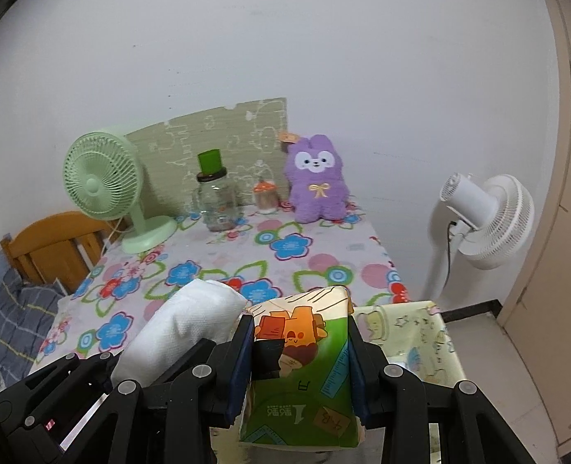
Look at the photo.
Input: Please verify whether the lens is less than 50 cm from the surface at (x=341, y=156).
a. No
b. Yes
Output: a. No
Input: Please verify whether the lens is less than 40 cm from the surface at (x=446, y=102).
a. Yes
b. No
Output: b. No
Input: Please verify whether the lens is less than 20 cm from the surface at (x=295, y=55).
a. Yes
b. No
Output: b. No
